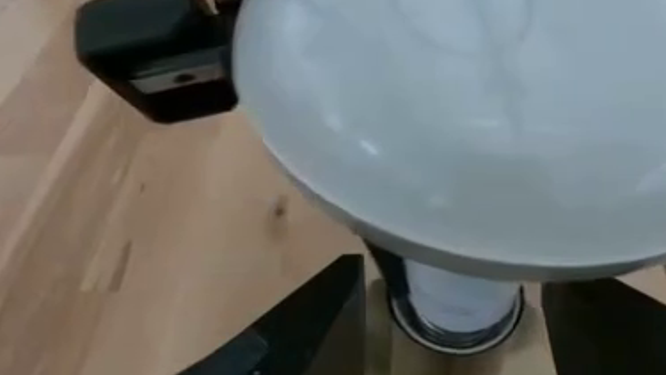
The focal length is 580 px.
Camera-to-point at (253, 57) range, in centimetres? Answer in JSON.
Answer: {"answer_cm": 9.2}
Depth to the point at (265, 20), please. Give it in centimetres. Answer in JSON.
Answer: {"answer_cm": 9.5}
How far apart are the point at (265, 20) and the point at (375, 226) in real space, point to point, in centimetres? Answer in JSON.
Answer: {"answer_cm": 4.0}
